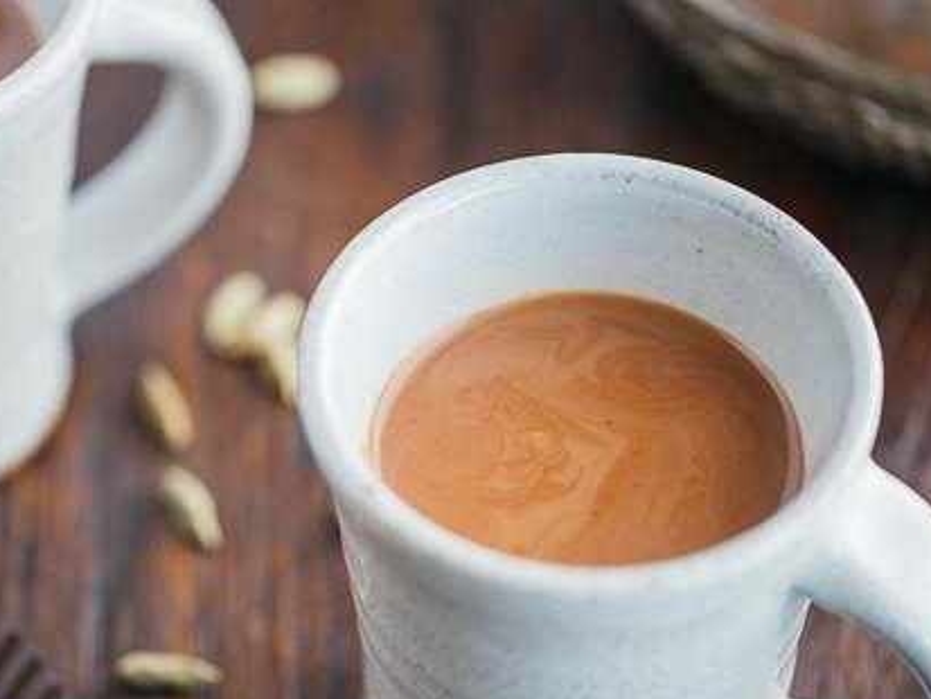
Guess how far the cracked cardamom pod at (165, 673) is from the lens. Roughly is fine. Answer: 53 centimeters.
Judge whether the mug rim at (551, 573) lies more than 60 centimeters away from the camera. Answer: No.
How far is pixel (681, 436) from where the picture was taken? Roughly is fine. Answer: 47 centimeters.
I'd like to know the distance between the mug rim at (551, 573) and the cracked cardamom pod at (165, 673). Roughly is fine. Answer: 12 centimeters.
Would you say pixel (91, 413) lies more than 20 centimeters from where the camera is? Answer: Yes.
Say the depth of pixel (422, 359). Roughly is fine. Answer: 48 centimeters.
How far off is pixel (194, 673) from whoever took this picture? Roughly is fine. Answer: 53 centimeters.
